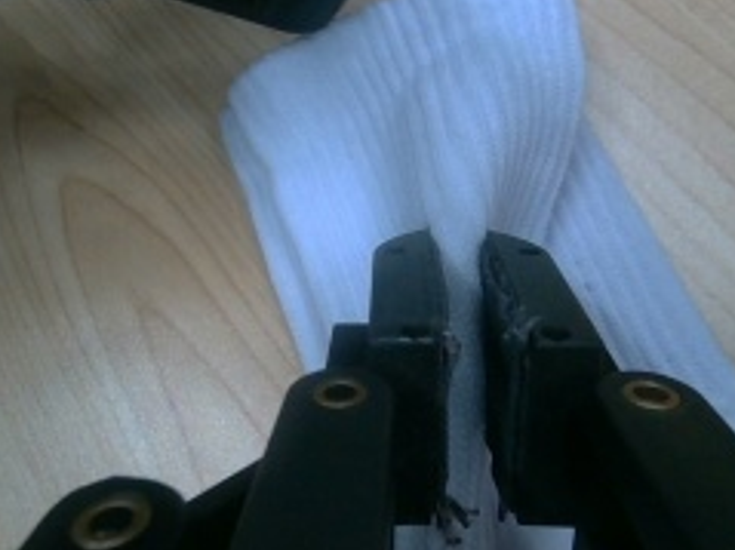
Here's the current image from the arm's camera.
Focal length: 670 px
**what depth is the sock at (432,93) at
[a] 0.103m
[b] 0.074m**
a

**0.12m — is the spot at (59,222) closer than that to the camera?
[a] Yes
[b] No**
b

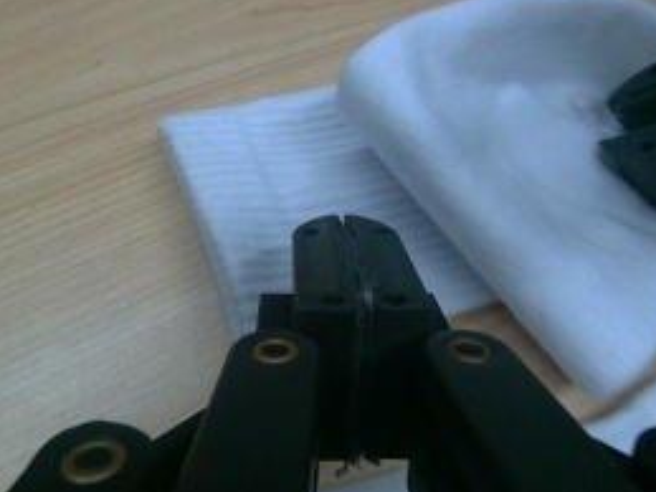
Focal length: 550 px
**what depth is the spot at (305,265) at
[a] 0.085m
[b] 0.144m**
a

**0.043m — is the spot at (621,363) closer than that to the camera?
[a] No
[b] Yes**
a

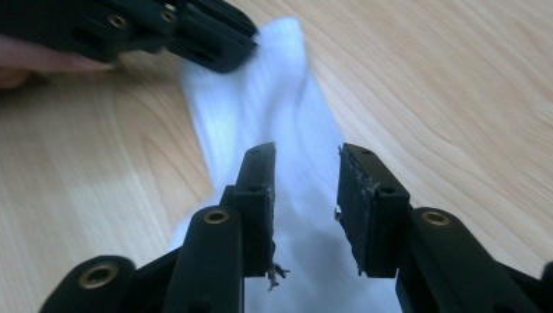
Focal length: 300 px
**what depth is the sock at (275,73) at
[a] 0.166m
[b] 0.253m
[c] 0.109m
[d] 0.385m**
a

**0.08m — is the spot at (14,222) closer than that to the camera?
[a] Yes
[b] No**
b

